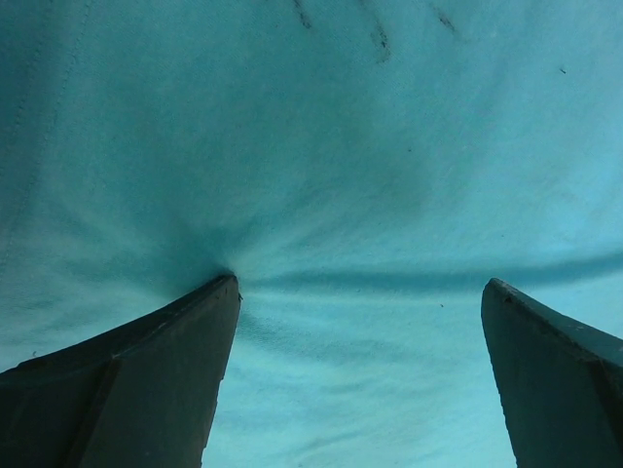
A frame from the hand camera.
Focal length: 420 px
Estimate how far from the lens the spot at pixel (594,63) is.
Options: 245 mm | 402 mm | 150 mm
150 mm
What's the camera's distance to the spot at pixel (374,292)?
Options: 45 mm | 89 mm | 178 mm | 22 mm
178 mm
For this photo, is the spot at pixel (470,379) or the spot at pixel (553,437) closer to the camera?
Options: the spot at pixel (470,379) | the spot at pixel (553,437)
the spot at pixel (553,437)
